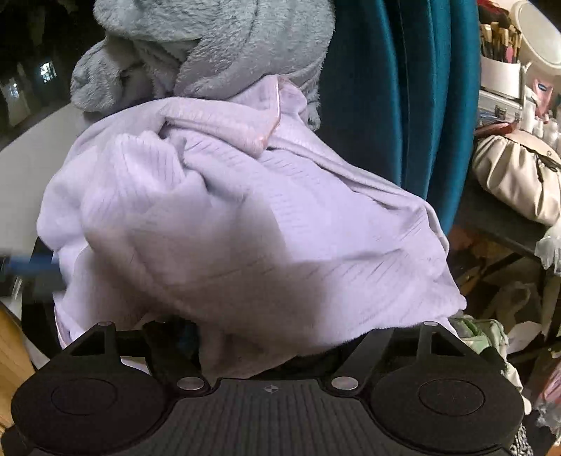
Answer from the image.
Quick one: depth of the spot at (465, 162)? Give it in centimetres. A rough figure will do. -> 24
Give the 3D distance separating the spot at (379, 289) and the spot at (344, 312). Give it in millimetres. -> 18
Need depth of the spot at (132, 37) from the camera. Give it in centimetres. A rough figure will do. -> 12
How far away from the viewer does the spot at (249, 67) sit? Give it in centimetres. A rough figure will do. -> 16
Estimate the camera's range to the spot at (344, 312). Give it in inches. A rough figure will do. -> 3
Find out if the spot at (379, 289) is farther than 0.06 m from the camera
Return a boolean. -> true
